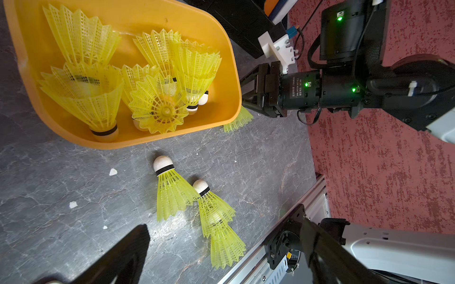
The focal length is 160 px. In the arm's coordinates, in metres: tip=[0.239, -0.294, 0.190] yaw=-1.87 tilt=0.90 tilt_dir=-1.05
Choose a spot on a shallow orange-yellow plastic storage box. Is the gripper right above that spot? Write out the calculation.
Shallow orange-yellow plastic storage box: pixel (133, 17)
Spot straight below the gripper: (144, 192)
Offset right in the image ≈ -0.037 m
Offset up in the image ≈ 0.217 m
Image right, in the arm's axes = (cos(yaw), sin(yaw)) = (cos(-1.87), sin(-1.87)) = (-0.295, -0.956)
Image up, in the arm's axes = (-sin(yaw), cos(yaw)) = (0.956, -0.295)
Move = offset right × image right + offset up × image up = -0.037 × (-0.295, -0.956) + 0.217 × (0.956, -0.295) = (0.218, -0.029) m
Goal = tip + move = (0.239, -0.294) + (0.218, -0.029) = (0.457, -0.323) m
Distance to move = √(0.218² + (-0.029)²) = 0.220 m
Lined up (within 0.02 m)? 0.220 ≥ 0.02, so no
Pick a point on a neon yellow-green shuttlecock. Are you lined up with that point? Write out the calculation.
Neon yellow-green shuttlecock: pixel (244, 117)
Spot straight below the gripper: (144, 192)
Offset right in the image ≈ 0.166 m
Offset up in the image ≈ 0.126 m
Image right, in the arm's axes = (cos(yaw), sin(yaw)) = (cos(-1.87), sin(-1.87)) = (-0.295, -0.956)
Image up, in the arm's axes = (-sin(yaw), cos(yaw)) = (0.956, -0.295)
Move = offset right × image right + offset up × image up = 0.166 × (-0.295, -0.956) + 0.126 × (0.956, -0.295) = (0.071, -0.196) m
Goal = tip + move = (0.239, -0.294) + (0.071, -0.196) = (0.310, -0.490) m
Distance to move = √(0.071² + (-0.196)²) = 0.208 m
Lined up (within 0.02 m)? 0.208 ≥ 0.02, so no
